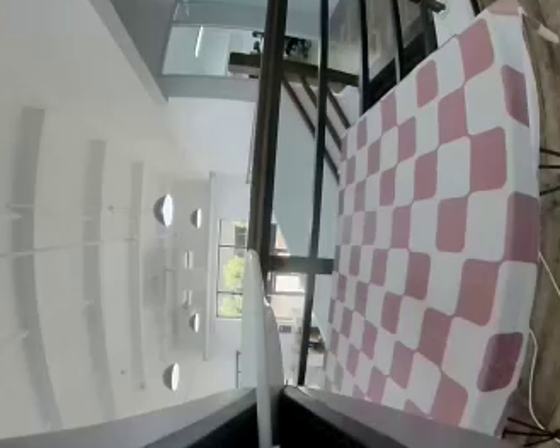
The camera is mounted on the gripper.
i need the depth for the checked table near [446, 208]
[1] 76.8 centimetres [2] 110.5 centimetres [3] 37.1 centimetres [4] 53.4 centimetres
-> 3
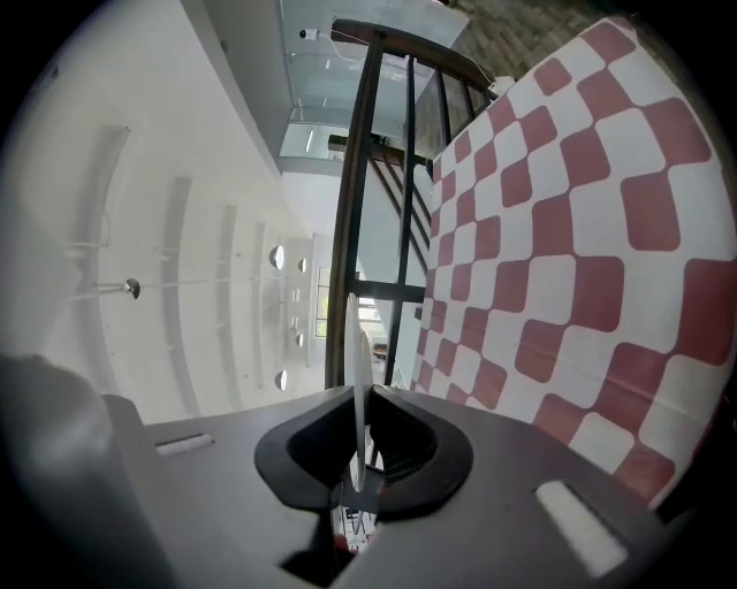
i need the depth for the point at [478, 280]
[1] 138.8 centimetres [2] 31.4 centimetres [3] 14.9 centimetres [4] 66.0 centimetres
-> 2
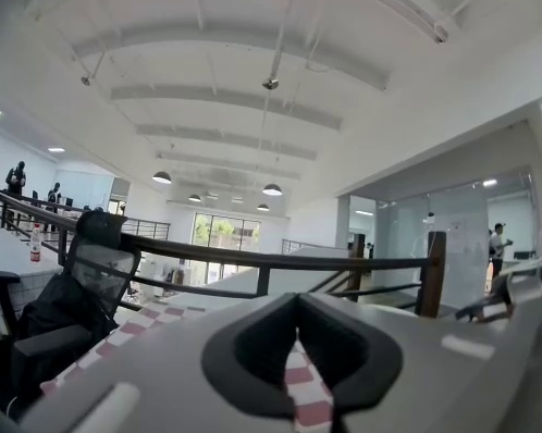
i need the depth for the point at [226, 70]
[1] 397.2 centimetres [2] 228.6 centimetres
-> 2
